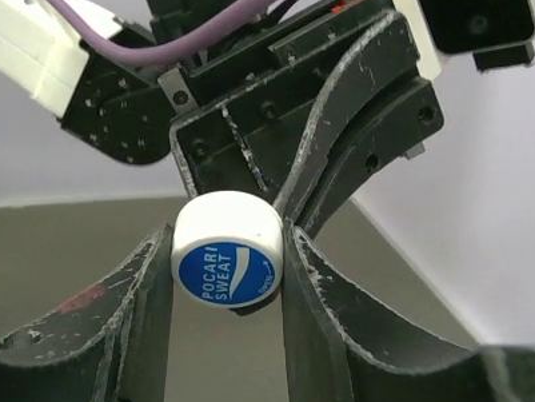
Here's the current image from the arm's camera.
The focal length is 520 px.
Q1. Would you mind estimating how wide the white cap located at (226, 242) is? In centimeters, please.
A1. Somewhere near 2.7 centimeters.

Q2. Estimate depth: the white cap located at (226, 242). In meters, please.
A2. 0.128 meters from the camera.

